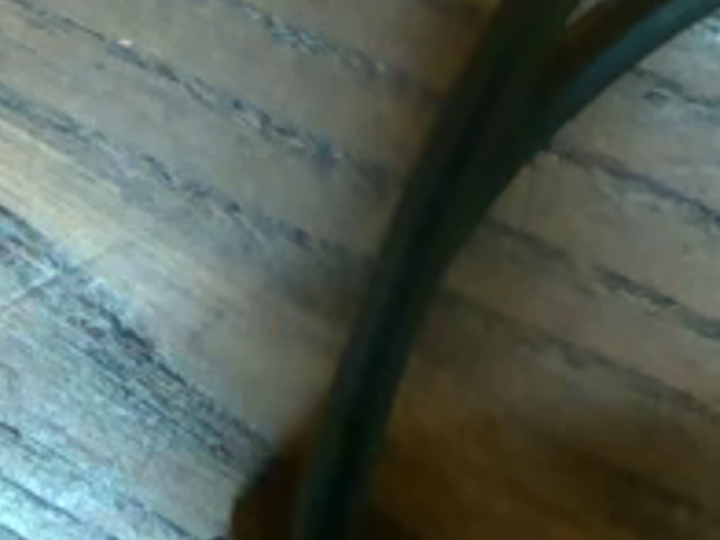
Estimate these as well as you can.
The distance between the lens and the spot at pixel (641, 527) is 9 cm.
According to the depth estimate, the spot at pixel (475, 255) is 9 cm from the camera.
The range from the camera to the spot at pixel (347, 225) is 9 cm.
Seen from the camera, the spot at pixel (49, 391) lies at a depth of 10 cm.
